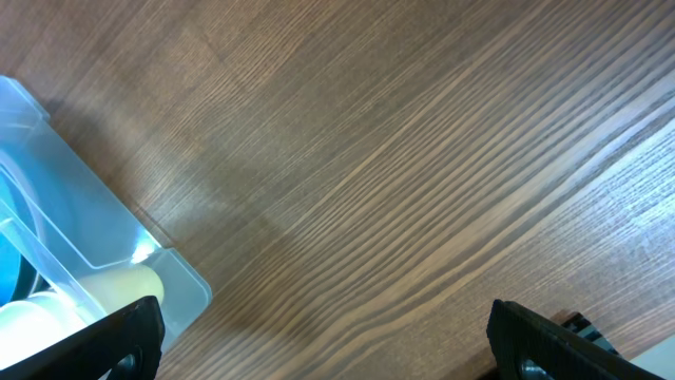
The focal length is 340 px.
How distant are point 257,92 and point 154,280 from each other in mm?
206

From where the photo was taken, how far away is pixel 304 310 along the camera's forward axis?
1.148 feet

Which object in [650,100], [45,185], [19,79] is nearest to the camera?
[650,100]

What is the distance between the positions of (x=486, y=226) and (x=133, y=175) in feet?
1.191

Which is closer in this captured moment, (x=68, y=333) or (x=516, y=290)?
(x=68, y=333)

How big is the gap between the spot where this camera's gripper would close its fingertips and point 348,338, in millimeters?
276

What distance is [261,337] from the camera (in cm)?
36.3

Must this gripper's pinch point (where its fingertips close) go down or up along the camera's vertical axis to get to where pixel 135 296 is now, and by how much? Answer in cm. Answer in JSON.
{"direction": "down", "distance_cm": 5.7}

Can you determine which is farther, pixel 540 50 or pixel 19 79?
pixel 19 79

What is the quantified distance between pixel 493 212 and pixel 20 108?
1.601 feet

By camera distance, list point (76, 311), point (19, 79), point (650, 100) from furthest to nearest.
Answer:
point (19, 79)
point (650, 100)
point (76, 311)

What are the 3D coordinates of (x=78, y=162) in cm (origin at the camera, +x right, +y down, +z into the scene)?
(-28.1, -3.0, 37.3)

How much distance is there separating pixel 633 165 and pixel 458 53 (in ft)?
0.564

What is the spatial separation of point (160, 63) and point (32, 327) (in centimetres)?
25.3

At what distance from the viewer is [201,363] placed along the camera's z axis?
380 mm

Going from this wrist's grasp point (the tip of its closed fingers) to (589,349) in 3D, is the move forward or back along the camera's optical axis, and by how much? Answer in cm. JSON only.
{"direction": "back", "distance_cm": 3.0}

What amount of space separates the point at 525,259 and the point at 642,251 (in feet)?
0.303

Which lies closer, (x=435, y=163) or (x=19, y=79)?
(x=435, y=163)

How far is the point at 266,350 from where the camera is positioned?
0.363 meters

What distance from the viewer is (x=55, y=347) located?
64mm

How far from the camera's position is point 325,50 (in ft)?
1.034

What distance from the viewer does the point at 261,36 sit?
1.065 ft

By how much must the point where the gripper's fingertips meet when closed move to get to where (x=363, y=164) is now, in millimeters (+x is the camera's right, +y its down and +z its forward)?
(27, -58, 226)

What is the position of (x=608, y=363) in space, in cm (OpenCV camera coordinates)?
(4.9, 3.1, 6.0)

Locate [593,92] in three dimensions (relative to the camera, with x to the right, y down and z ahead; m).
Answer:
(0.214, -0.080, 0.280)

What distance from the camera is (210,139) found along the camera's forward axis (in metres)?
0.346

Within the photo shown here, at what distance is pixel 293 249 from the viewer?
1.129 ft
